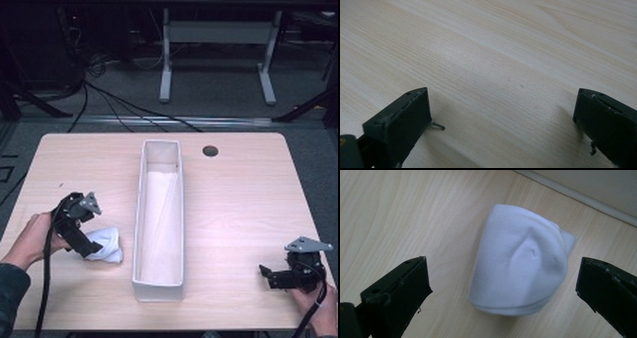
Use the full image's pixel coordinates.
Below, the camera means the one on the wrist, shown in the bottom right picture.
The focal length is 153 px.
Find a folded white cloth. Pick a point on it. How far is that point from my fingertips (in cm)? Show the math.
Where the fingertips would meet: pixel (501, 264), depth ≈ 11.4 cm
Folded white cloth: pixel (520, 264), depth ≈ 12.5 cm
Forward = object depth − fingertip depth = 12.5 − 11.4 = 1.1 cm
Right of the fingertips ≈ 1.6 cm
Down from the fingertips ≈ 0.1 cm
Straight-line distance = √(forward² + right² + down²) = √(1.1² + 1.6² + 0.1²) = 1.9 cm
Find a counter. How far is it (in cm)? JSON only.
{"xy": [393, 215], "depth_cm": 18.2}
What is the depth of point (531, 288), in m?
0.123
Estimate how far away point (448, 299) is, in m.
0.166
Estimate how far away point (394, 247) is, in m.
0.178
